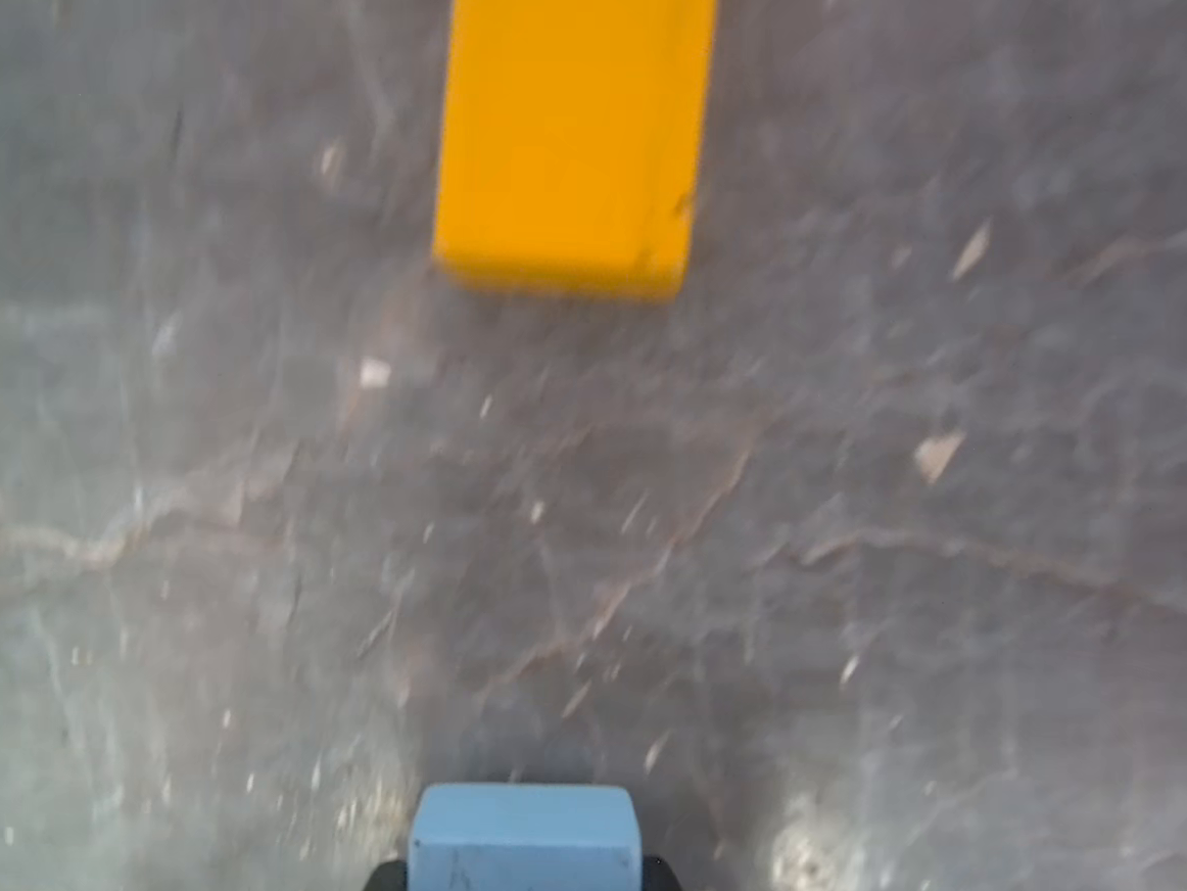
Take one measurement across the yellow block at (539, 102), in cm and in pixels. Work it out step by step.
True span ~ 2.9 cm
Edge pixels: (447, 95), (701, 116)
Apparent span = sqrt((701 - 447)**2 + (116 - 95)**2) = 255 px
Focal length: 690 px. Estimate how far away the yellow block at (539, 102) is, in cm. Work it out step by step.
Distance from the camera = focal length * true span / apparent span = 690 * 2.9 / 255 = 7.8 cm
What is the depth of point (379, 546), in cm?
9.9
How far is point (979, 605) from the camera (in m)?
0.092
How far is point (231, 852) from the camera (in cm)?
10.6
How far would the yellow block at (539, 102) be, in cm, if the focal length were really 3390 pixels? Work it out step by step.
Distance from the camera = focal length * true span / apparent span = 3390 * 2.9 / 255 = 38.6 cm
